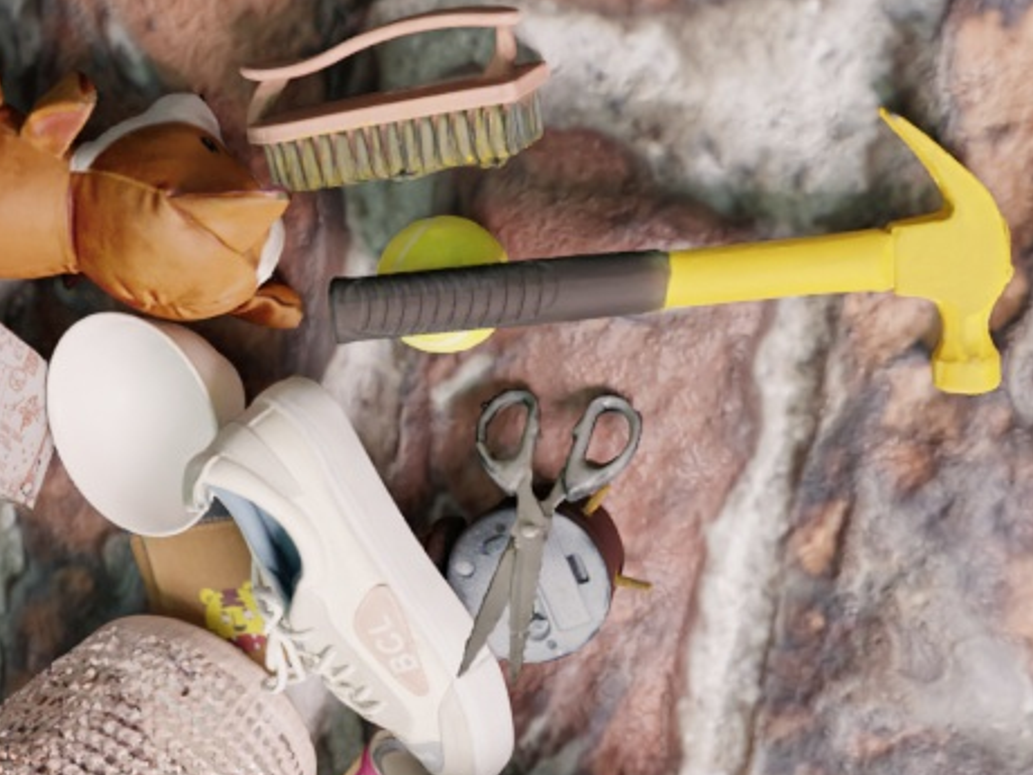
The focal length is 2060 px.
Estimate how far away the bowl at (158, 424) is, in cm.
106.5
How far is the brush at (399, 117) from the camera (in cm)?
97.6
